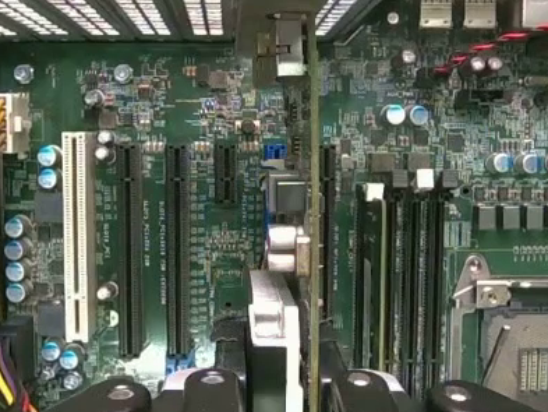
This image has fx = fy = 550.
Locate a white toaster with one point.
I don't see any white toaster in this image.
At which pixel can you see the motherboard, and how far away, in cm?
(200,194), 23 cm
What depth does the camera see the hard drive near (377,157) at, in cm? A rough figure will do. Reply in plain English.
I can't find the hard drive in this picture.
